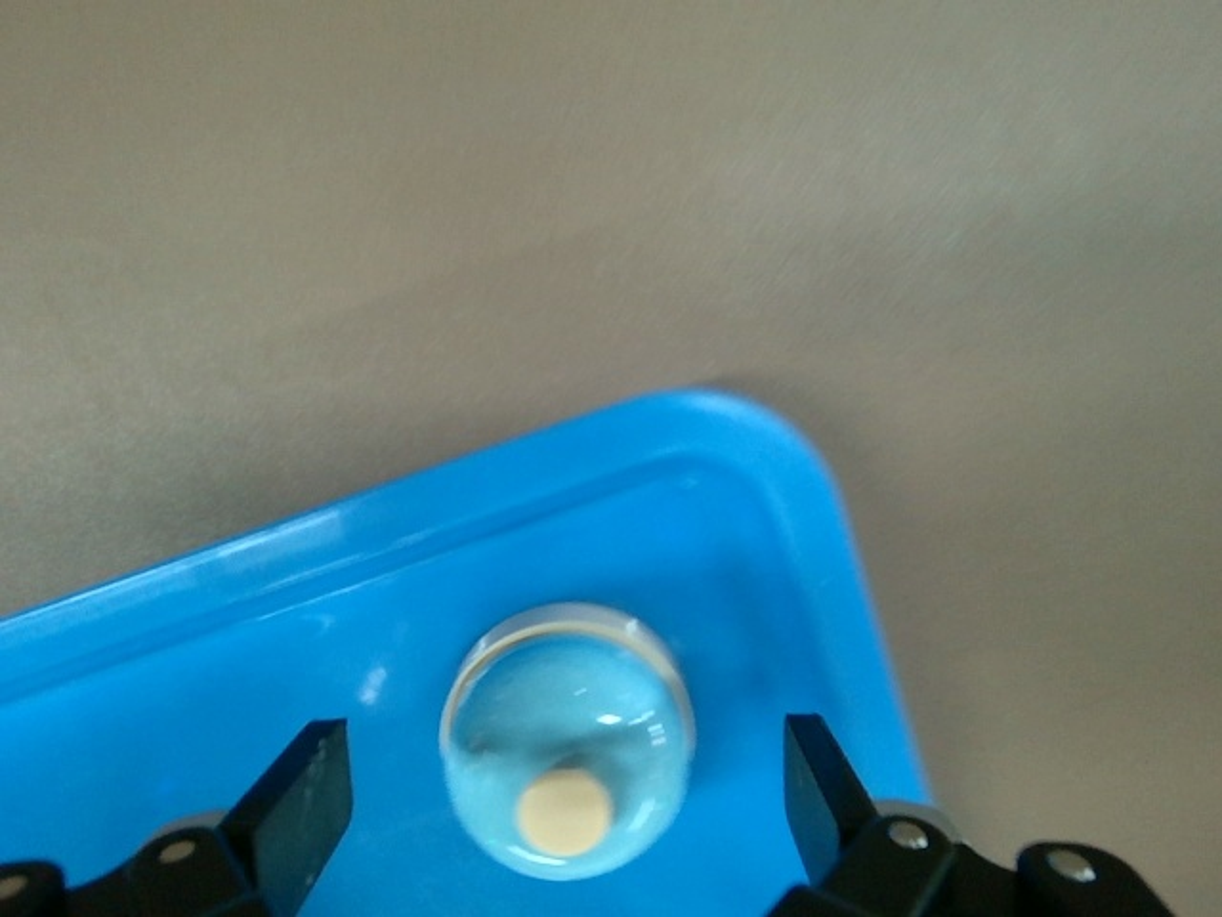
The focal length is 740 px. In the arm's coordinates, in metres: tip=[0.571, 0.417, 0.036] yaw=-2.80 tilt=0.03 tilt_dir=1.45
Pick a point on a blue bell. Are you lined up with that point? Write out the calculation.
Blue bell: at (568, 719)
Where the gripper would land: (566, 730)
Offset right in the picture ≈ 0.000 m
Offset up in the picture ≈ 0.003 m
Picture right, in the arm's axes = (cos(yaw), sin(yaw)) = (cos(-2.80), sin(-2.80)) = (-0.942, -0.335)
Picture up, in the arm's axes = (-sin(yaw), cos(yaw)) = (0.335, -0.942)
Move = offset right × picture right + offset up × picture up = 0.000 × (-0.942, -0.335) + 0.003 × (0.335, -0.942) = (0.001, -0.003) m
Goal = tip + move = (0.571, 0.417) + (0.001, -0.003) = (0.572, 0.414) m
Distance to move = √(0.001² + (-0.003)²) = 0.003 m
Lined up (within 0.02 m)? 0.003 < 0.02, so yes
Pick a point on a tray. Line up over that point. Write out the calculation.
Tray: at (231, 631)
Where the gripper would land: (566, 730)
Offset right in the picture ≈ -0.091 m
Offset up in the picture ≈ 0.011 m
Picture right, in the arm's axes = (cos(yaw), sin(yaw)) = (cos(-2.80), sin(-2.80)) = (-0.942, -0.335)
Picture up, in the arm's axes = (-sin(yaw), cos(yaw)) = (0.335, -0.942)
Move = offset right × picture right + offset up × picture up = -0.091 × (-0.942, -0.335) + 0.011 × (0.335, -0.942) = (0.089, 0.020) m
Goal = tip + move = (0.571, 0.417) + (0.089, 0.020) = (0.660, 0.437) m
Distance to move = √(0.089² + 0.020²) = 0.091 m
Already lined up (within 0.02 m)? 0.091 ≥ 0.02, so no
